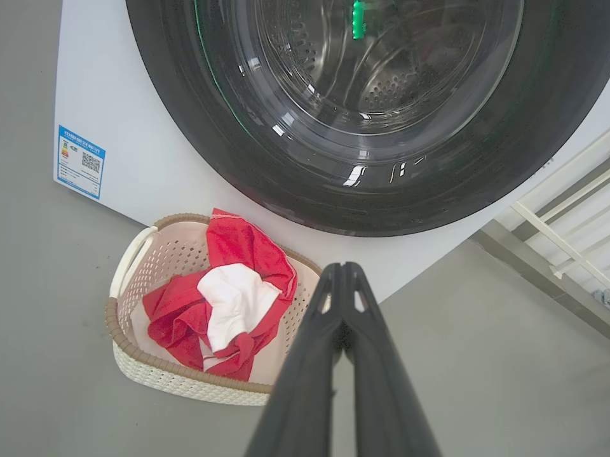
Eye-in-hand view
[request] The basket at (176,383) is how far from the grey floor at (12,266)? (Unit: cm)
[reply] Straight line: 28.3 centimetres.
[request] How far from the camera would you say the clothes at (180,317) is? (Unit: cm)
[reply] I'd estimate 38.7 centimetres.
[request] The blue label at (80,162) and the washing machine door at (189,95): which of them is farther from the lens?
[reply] The blue label sits farther back.
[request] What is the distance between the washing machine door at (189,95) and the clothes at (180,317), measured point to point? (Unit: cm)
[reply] They're about 25.5 centimetres apart.
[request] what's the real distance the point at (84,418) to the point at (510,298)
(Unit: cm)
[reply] Close to 129.7 centimetres.
